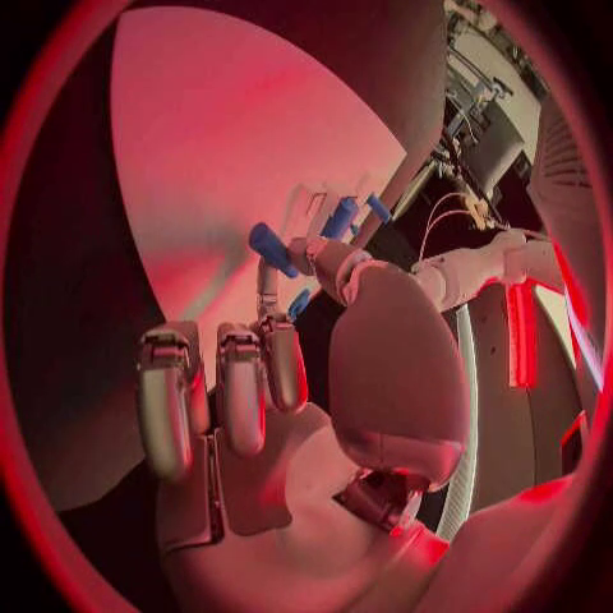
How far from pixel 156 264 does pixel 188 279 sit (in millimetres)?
26

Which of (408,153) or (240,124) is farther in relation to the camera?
(408,153)

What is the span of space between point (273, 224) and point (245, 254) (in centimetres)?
2.9

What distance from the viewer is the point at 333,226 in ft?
0.512

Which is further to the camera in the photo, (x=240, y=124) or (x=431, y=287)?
(x=431, y=287)

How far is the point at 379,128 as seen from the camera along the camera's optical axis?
127 mm

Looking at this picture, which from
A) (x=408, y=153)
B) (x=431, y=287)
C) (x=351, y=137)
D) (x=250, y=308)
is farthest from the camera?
(x=431, y=287)

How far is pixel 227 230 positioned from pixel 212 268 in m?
0.026

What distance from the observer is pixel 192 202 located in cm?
6.5

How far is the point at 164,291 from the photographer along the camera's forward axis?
0.082 meters

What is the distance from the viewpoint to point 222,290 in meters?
0.134

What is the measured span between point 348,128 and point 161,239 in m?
0.136

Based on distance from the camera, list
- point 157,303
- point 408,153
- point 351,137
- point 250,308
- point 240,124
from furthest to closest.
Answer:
1. point 408,153
2. point 250,308
3. point 351,137
4. point 157,303
5. point 240,124

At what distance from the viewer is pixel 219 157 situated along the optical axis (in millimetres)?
60

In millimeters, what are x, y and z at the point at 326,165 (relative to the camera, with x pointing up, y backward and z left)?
(90, -119, -20)

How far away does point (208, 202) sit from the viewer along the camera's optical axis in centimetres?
7.2

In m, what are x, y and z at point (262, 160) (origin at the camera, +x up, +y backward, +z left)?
(0.062, -0.078, 0.021)

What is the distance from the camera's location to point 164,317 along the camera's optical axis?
0.097m

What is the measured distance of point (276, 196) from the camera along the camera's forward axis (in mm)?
107

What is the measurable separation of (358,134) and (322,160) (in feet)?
0.143

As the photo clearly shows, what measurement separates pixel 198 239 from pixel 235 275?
0.177 ft

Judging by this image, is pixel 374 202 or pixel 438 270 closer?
pixel 374 202

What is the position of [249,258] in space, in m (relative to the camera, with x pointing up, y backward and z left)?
(0.030, -0.134, 0.042)
